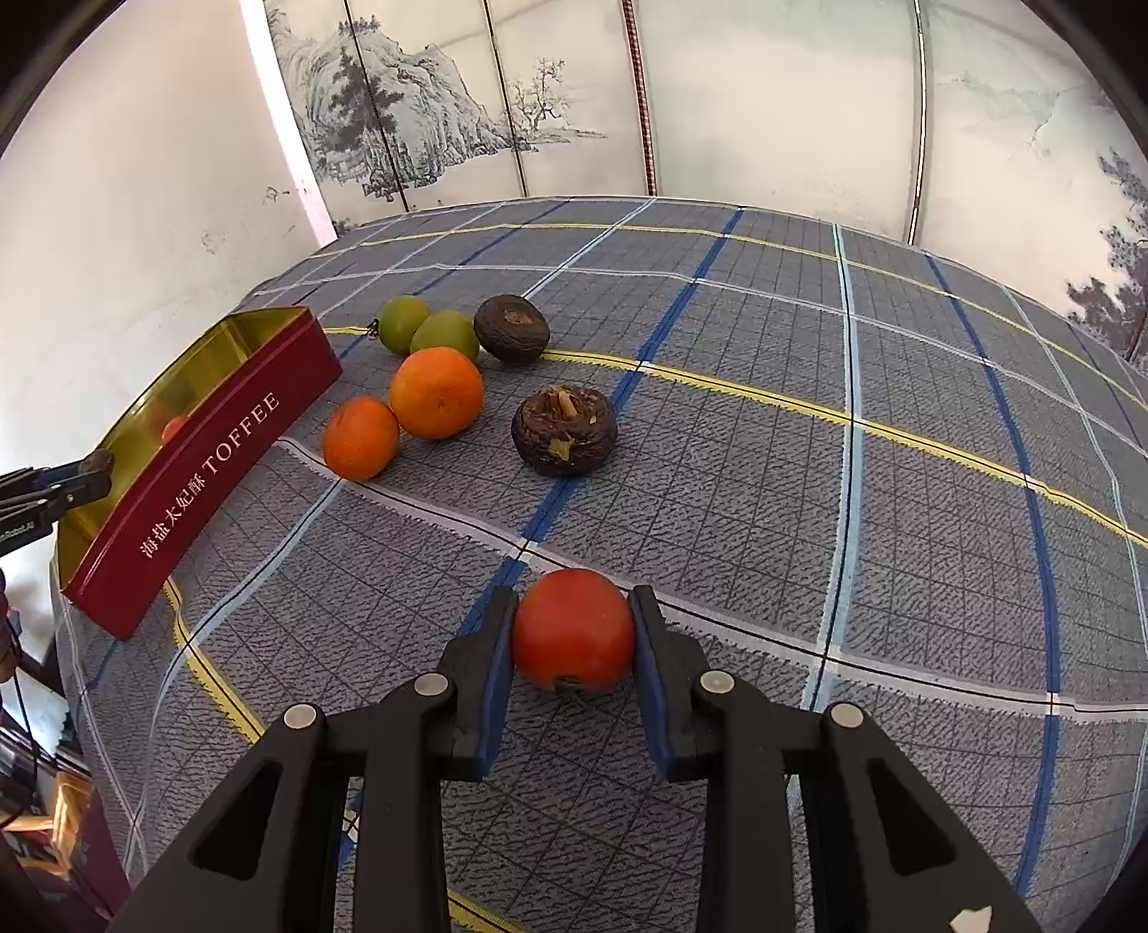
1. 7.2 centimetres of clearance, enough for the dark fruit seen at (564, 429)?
yes
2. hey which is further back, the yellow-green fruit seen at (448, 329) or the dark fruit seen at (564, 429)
yellow-green fruit
